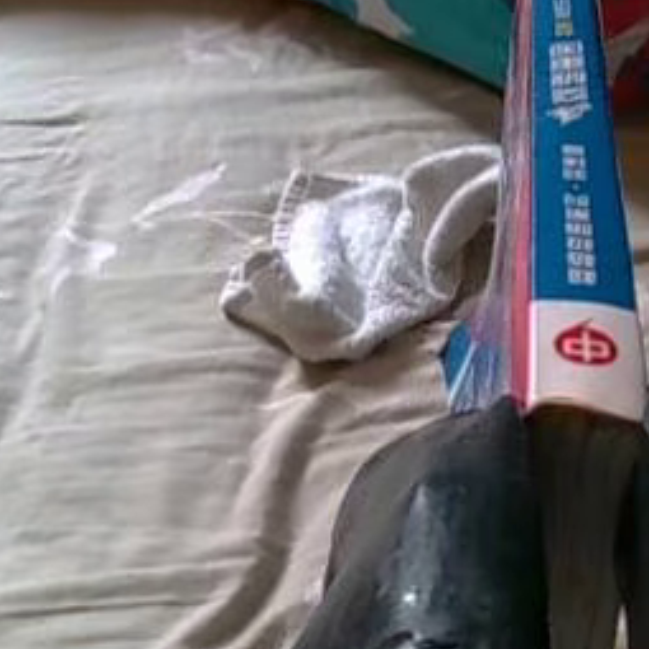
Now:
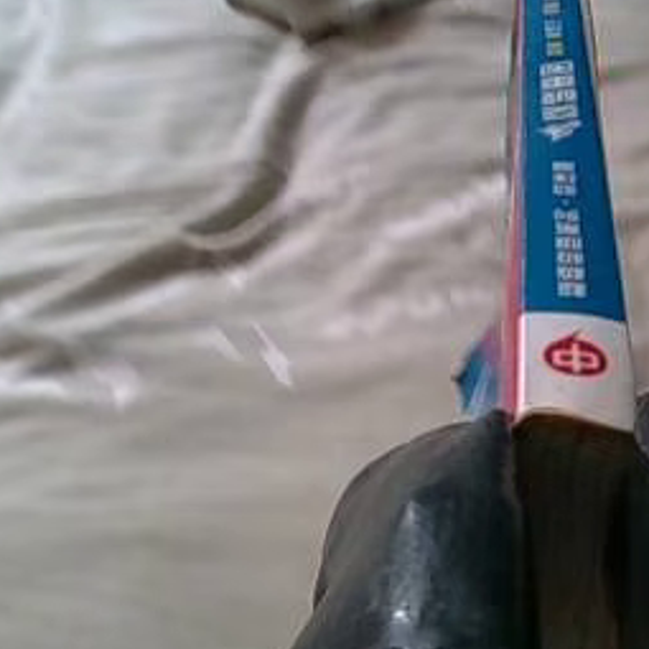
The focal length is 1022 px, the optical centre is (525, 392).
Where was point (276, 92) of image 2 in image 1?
[277, 443]
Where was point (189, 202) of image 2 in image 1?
[190, 594]
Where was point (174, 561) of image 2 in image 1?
out of view
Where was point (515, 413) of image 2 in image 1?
on the gripper
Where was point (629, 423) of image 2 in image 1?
on the gripper
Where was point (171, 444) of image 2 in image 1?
out of view
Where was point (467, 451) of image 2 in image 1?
on the gripper
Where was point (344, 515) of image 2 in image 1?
on the gripper
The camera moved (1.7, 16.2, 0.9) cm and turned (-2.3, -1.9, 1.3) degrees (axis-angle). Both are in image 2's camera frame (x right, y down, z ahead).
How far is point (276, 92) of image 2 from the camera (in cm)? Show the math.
Match in image 1: (277, 443)
Lens distortion: small
Corrected for the turn = (277, 443) rotated by (2.3, 1.9, -1.3) degrees = (314, 407)
Parallax in y = 407 − 92 = 315 px
Pixels from centre = 407 − 392 = 15 px
Depth = (focal length × move down − pixels from centre × move ahead) ÷ parallax = (1022 × 16.2 − 15 × 0.9) ÷ 315 = (16556.4 − 13.5) ÷ 315 = 16542.9 ÷ 315 = 52.5 cm
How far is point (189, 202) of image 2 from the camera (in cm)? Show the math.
Match in image 1: (190, 594)
Lens distortion: small
Corrected for the turn = (190, 594) rotated by (2.3, 1.9, -1.3) degrees = (233, 557)
Parallax in y = 557 − 202 = 355 px
Pixels from centre = 557 − 392 = 165 px
Depth = (focal length × move down − pixels from centre × move ahead) ÷ parallax = (1022 × 16.2 − 165 × 0.9) ÷ 355 = (16556.4 − 148.5) ÷ 355 = 16407.9 ÷ 355 = 46.2 cm
